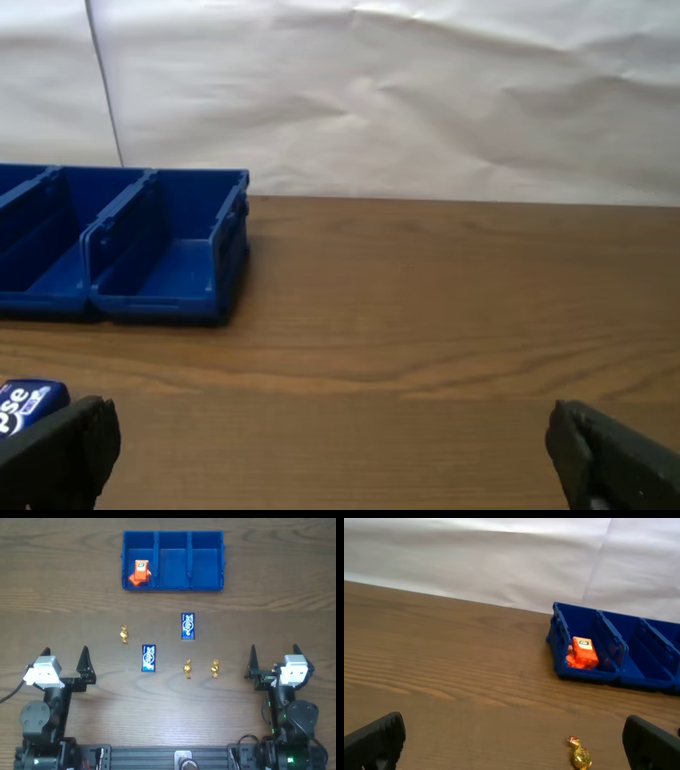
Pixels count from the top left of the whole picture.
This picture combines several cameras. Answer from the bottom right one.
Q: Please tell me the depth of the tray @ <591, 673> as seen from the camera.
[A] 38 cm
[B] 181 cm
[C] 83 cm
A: A
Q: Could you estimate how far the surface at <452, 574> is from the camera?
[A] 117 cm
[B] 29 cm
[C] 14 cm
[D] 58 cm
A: D
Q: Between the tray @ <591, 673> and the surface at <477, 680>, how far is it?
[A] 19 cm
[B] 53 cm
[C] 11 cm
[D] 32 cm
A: A
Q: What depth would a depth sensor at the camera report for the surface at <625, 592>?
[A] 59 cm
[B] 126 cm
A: A
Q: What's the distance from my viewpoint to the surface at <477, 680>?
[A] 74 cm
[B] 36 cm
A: B
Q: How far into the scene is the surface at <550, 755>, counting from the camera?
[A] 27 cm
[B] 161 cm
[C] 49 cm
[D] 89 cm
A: A
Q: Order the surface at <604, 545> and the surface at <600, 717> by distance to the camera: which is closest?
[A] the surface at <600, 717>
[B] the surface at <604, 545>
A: A
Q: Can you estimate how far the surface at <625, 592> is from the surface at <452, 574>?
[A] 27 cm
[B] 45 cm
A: B
